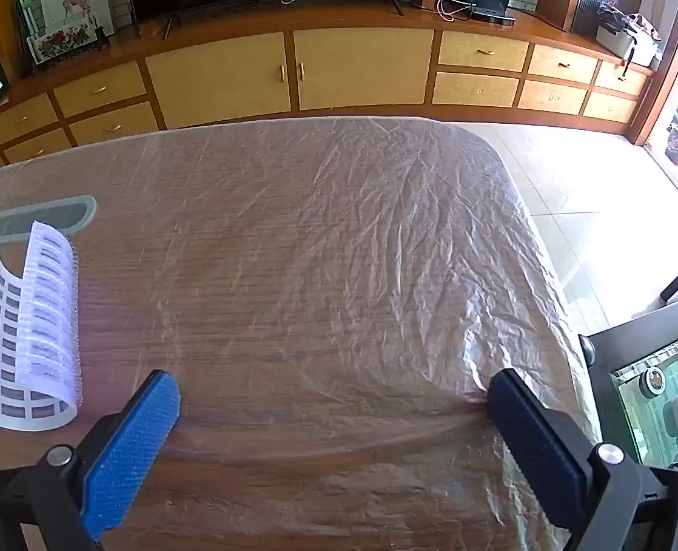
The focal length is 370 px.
What's the depth to the plastic-covered wooden table at pixel column 330, row 253?
0.143 meters
how much farther is the spot at column 167, row 48 compared to the spot at column 178, row 513
1.011 meters
Let me know how far beyond the spot at column 203, row 367 the spot at column 190, row 116 sits along the viewing direction.
1.244 meters
What's the distance to the curled white plastic grid sheet at pixel column 28, row 326 from the camera position?
0.085 meters
How far off is the spot at column 484, row 113 from whoever took this picture?
1.538 meters
If you stretched a string from the plastic-covered wooden table at pixel column 330, row 253 straight to the spot at column 465, row 223, how long would it be?
0.060 meters
